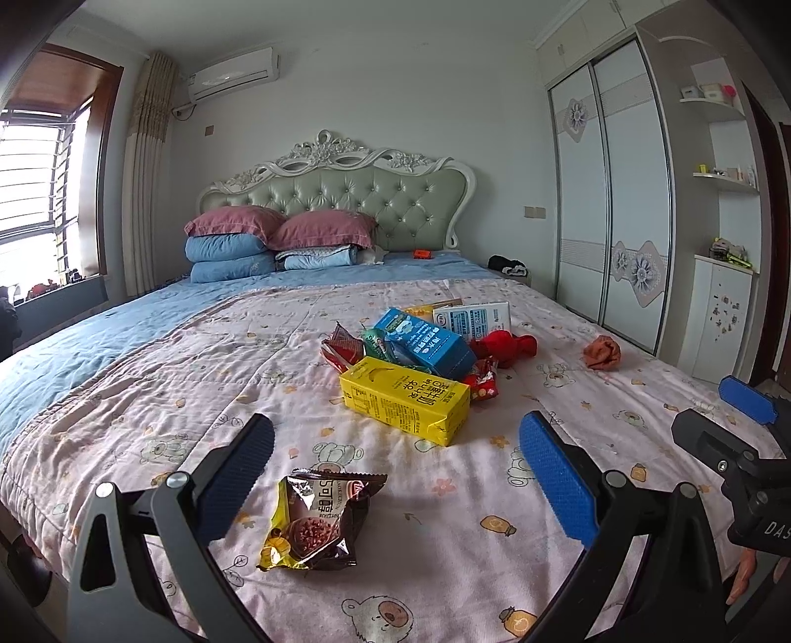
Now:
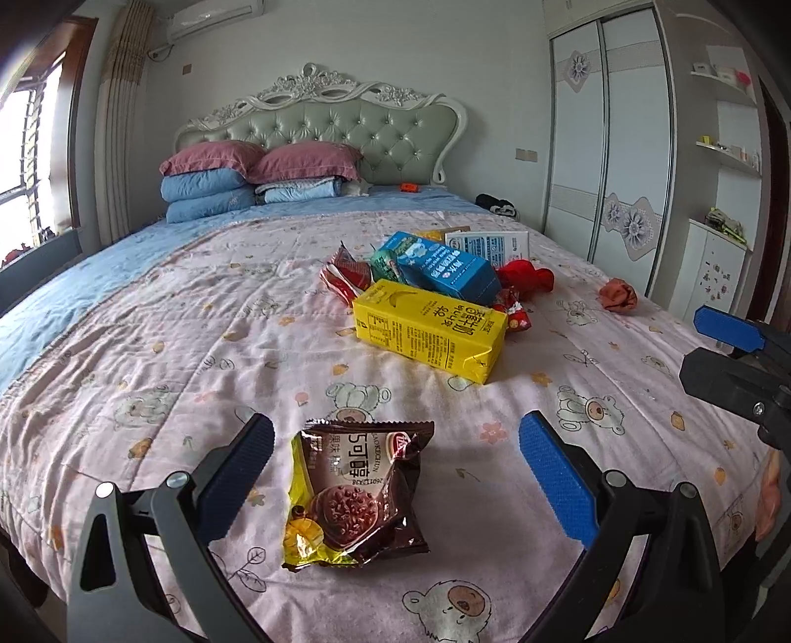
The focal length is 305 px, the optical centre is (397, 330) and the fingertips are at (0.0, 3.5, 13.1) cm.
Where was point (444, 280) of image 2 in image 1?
[423, 355]
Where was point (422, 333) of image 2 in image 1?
[393, 403]
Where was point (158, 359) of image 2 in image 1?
[180, 412]
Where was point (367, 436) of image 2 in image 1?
[333, 482]
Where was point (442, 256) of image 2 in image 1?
[424, 333]
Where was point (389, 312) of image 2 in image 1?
[367, 386]
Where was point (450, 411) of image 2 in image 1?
[411, 468]
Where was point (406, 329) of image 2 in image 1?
[380, 400]
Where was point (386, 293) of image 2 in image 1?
[367, 369]
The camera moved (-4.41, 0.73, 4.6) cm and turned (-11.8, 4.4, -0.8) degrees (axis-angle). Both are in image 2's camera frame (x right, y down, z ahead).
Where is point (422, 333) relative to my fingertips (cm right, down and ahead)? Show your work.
In image 1: (393, 403)
Lens distortion: small
With the camera's turn undone = (393, 403) rotated by (11.8, -4.4, 0.8) degrees = (369, 339)
Disparity in x = 369 − 422 = -53 px
Pixels from centre = 369 − 397 = -28 px
Depth = (focal length × move right − pixels from centre × move ahead) / disparity = (305 × (-4.41) − (-28) × 4.6) / (-53) = (-1345.05 − (-128.8)) / (-53) = -1216.25 / (-53) = 22.9 cm
Right of the camera = (x − centre x) × depth / focal length = (422 − 397) × 22.9 / 305 = 1.9 cm
Down from the camera = (y − centre y) × depth / focal length = (333 − 330) × 22.9 / 305 = 0.2 cm
Offset = (right, down, depth) − fingertips = (1.9, 0.2, 22.9) − (0.0, 3.5, 13.1) = (1.9, -3.3, 9.8) cm
Is that point where the fingertips would close? no
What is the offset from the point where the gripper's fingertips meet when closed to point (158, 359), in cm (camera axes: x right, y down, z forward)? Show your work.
In image 1: (180, 412)
Lens distortion: too large to triangulate
Estimated depth ≈ 23.2 cm
Right of the camera ≈ -23.5 cm
Down from the camera ≈ 2.8 cm
Offset = (right, down, depth) − fingertips = (-23.5, 2.8, 23.2) − (0.0, 3.5, 13.1) = (-23.5, -0.7, 10.1) cm
Is that point where the fingertips would close? no
